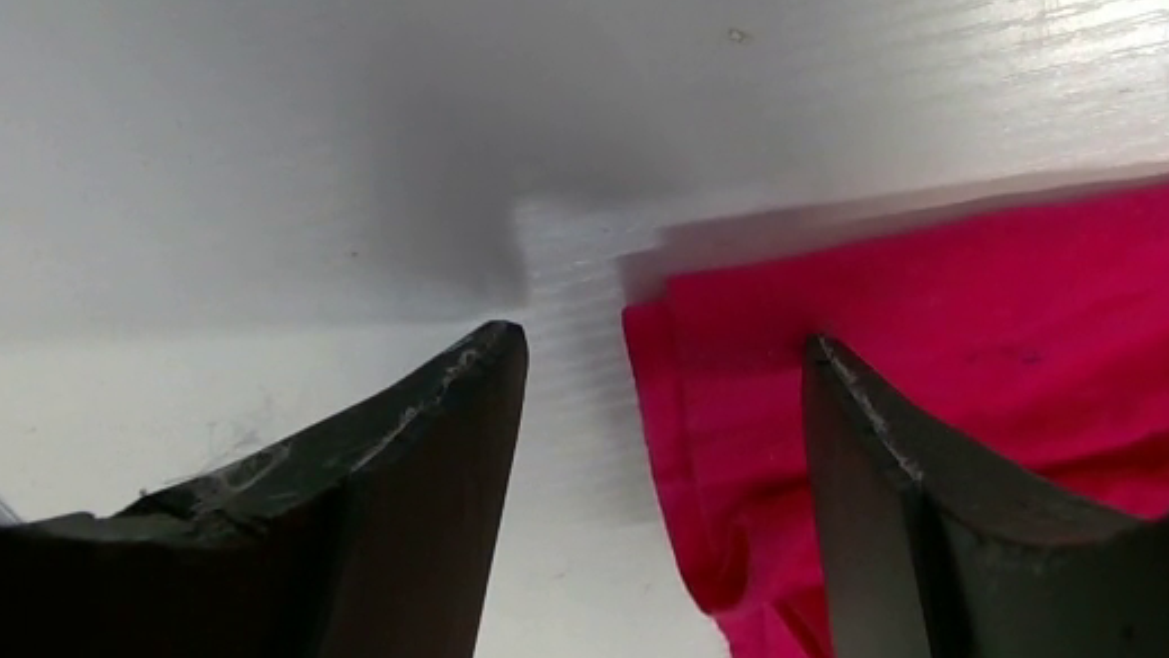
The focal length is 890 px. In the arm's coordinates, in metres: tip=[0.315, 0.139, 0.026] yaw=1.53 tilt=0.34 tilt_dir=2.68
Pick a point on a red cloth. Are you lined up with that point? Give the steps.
Red cloth: pixel (1152, 343)
Where the gripper would land: (650, 306)
Offset right in the picture ~ 0.099 m
Offset up in the picture ~ -0.015 m
Picture right, in the arm's axes = (cos(yaw), sin(yaw)) = (cos(1.53), sin(1.53)) = (0.041, 0.999)
Picture up, in the arm's axes = (-sin(yaw), cos(yaw)) = (-0.999, 0.041)
Move = offset right * picture right + offset up * picture up = 0.099 * (0.041, 0.999) + (-0.015) * (-0.999, 0.041) = (0.019, 0.098) m
Target = tip + move = (0.315, 0.139) + (0.019, 0.098) = (0.334, 0.237) m
Length of the move = sqrt(0.019**2 + 0.098**2) = 0.100 m
Lined up (within 0.02 m)? 0.100 >= 0.02, so no
